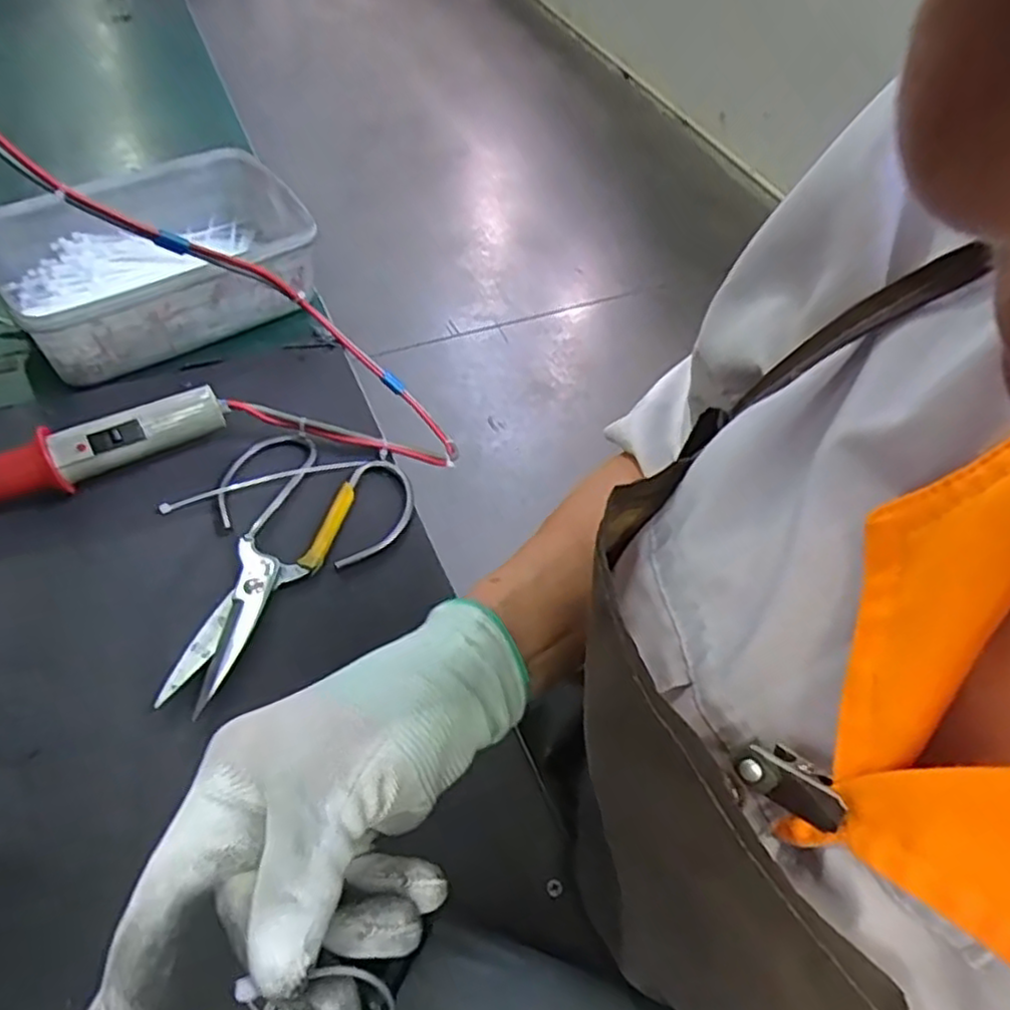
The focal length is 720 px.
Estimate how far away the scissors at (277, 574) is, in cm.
43.7
